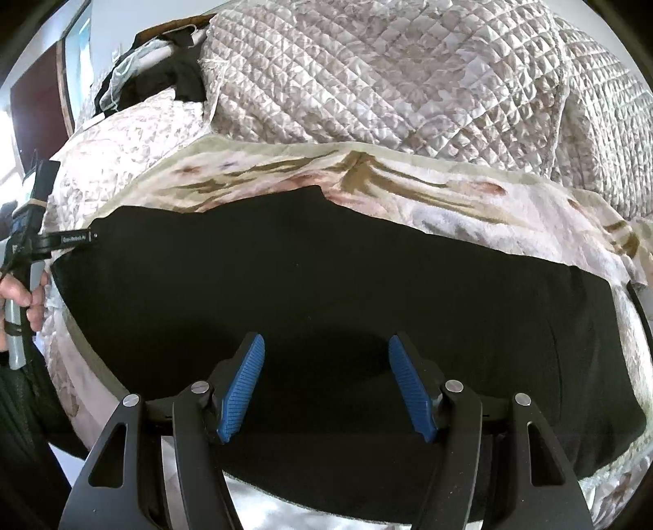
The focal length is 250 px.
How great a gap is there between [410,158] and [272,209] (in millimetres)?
276

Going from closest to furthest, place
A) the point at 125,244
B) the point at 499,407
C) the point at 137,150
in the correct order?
the point at 499,407
the point at 125,244
the point at 137,150

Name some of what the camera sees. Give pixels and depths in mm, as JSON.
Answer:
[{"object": "black pants", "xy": [327, 306], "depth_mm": 150}]

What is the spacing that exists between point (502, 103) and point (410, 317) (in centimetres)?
45.3

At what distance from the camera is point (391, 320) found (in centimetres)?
14.0

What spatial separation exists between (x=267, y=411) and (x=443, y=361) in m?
0.10

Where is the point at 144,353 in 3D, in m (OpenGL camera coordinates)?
(-0.114, -0.050, -0.124)

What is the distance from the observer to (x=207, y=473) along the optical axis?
0.04 m

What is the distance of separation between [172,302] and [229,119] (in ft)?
1.73

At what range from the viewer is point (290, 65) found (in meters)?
0.39

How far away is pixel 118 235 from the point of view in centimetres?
22.7

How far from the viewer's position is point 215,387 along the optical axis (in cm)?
7.3

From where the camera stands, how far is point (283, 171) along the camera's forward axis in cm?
34.7

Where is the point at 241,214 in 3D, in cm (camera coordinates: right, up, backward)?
(-8.2, 5.9, -23.5)

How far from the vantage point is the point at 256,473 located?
0.09m

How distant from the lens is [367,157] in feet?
1.18

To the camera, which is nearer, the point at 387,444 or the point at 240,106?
the point at 387,444

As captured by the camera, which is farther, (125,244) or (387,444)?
(125,244)
